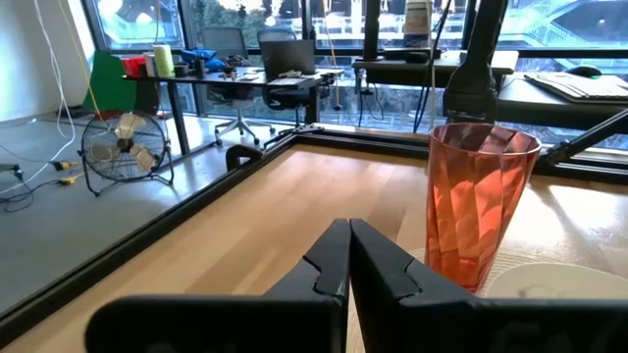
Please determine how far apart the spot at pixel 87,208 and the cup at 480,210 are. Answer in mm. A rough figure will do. 2713mm
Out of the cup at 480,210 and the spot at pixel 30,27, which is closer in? the cup at 480,210
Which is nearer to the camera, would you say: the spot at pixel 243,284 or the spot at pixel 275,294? the spot at pixel 275,294
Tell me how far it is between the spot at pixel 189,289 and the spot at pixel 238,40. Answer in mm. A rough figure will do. 3377mm
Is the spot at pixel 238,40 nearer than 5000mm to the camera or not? yes
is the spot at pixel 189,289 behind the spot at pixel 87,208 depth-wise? no
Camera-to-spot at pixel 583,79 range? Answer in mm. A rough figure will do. 925mm
